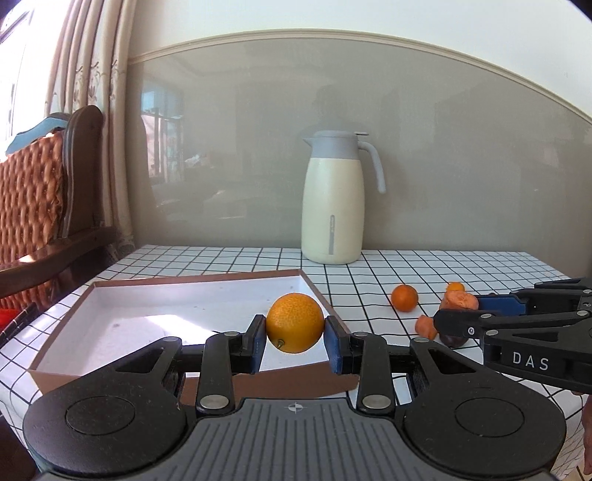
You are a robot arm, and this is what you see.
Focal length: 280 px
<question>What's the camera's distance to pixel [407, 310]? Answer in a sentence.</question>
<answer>Its depth is about 378 mm.</answer>
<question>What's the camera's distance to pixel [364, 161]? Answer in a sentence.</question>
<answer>Its depth is about 591 mm.</answer>
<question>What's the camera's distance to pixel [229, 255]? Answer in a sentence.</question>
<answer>Its depth is about 598 mm.</answer>
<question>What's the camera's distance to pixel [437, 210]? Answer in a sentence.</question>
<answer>Its depth is about 646 mm.</answer>
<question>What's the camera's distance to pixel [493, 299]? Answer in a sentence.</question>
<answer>Its depth is about 166 mm.</answer>
